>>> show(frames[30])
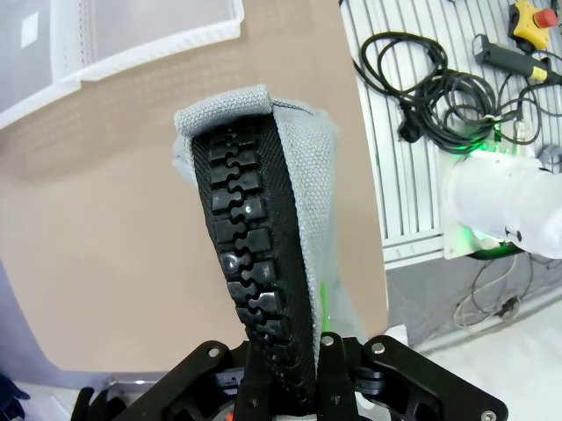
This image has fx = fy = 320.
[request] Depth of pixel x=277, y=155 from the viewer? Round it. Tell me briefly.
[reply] Along the camera's viewing axis, pixel x=277, y=155 is 8 cm out.
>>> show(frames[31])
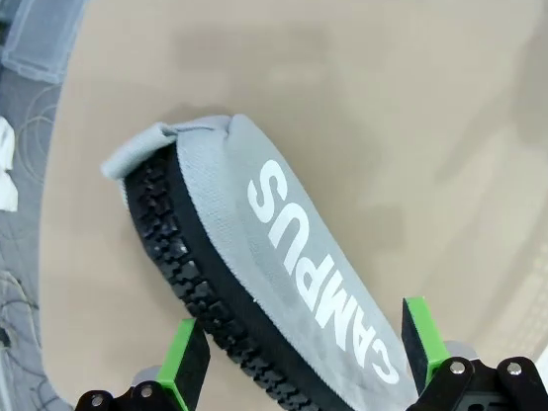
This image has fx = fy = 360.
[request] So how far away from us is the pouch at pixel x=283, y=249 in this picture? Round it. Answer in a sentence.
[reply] The distance from the camera to the pouch at pixel x=283, y=249 is 15 cm.
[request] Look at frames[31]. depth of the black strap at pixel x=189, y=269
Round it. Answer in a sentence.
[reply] The black strap at pixel x=189, y=269 has a depth from the camera of 11 cm.
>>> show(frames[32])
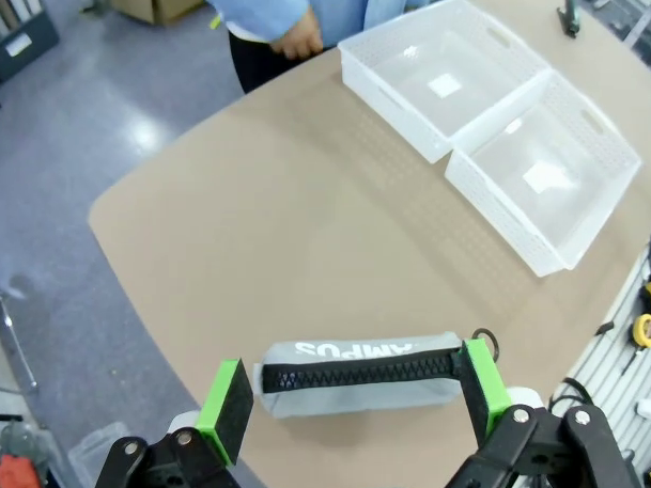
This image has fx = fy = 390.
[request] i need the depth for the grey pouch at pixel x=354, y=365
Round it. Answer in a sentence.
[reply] Looking through the camera, the grey pouch at pixel x=354, y=365 is about 33 cm away.
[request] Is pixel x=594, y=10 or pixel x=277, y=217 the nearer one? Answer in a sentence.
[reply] Comparing pixel x=594, y=10 with pixel x=277, y=217, the nearer to the camera is pixel x=277, y=217.
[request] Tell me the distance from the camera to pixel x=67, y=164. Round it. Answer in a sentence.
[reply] From where the picture was taken, pixel x=67, y=164 is about 153 cm away.
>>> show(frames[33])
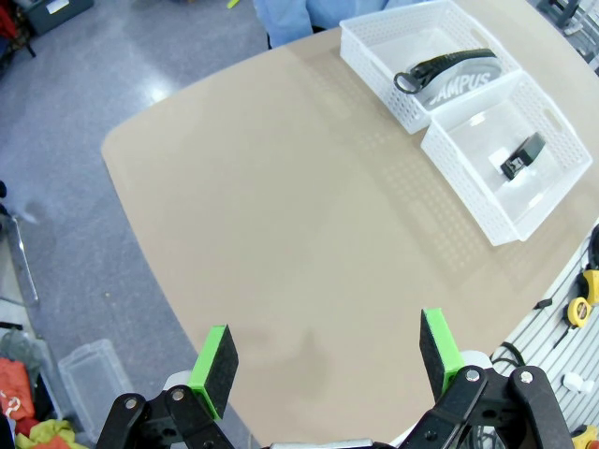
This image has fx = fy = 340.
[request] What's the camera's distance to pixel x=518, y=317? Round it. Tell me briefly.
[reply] The camera sees pixel x=518, y=317 at a depth of 43 cm.
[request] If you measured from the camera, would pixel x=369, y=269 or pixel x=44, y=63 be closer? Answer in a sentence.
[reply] Looking at pixel x=369, y=269 and pixel x=44, y=63, the camera sits closer to pixel x=369, y=269.
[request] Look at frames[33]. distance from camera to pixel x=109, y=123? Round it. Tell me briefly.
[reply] The distance from the camera to pixel x=109, y=123 is 149 cm.
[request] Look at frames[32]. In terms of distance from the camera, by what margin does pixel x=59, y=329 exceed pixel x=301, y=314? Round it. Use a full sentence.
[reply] The distance from the camera to pixel x=59, y=329 minus the distance to pixel x=301, y=314 comes out to 83 cm.
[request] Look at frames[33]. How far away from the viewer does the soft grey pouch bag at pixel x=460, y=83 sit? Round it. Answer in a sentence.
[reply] As far as I can tell, the soft grey pouch bag at pixel x=460, y=83 is 49 cm from the camera.
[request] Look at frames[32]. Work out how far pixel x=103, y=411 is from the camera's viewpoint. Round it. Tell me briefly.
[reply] From the lens, pixel x=103, y=411 is about 117 cm away.
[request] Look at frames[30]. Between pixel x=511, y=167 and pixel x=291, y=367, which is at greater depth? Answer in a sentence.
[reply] Measured from the camera, the farther of pixel x=511, y=167 and pixel x=291, y=367 is pixel x=511, y=167.
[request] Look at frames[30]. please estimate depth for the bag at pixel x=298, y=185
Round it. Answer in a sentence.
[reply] The bag at pixel x=298, y=185 appears at a camera distance of 8 cm.
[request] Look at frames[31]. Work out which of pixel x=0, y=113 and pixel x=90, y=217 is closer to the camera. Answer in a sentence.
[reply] Measured from the camera, the closer of pixel x=0, y=113 and pixel x=90, y=217 is pixel x=90, y=217.
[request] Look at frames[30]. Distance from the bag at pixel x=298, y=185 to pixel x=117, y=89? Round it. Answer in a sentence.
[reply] The Euclidean distance from pixel x=117, y=89 to the bag at pixel x=298, y=185 measures 36 cm.
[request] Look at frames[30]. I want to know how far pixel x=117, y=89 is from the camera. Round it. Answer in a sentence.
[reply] From where the picture was taken, pixel x=117, y=89 is about 34 cm away.
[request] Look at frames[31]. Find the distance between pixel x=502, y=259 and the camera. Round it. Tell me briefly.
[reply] Pixel x=502, y=259 lies at roughly 22 cm from the camera.
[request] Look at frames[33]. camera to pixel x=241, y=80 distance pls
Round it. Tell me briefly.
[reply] In camera coordinates, pixel x=241, y=80 has a depth of 51 cm.
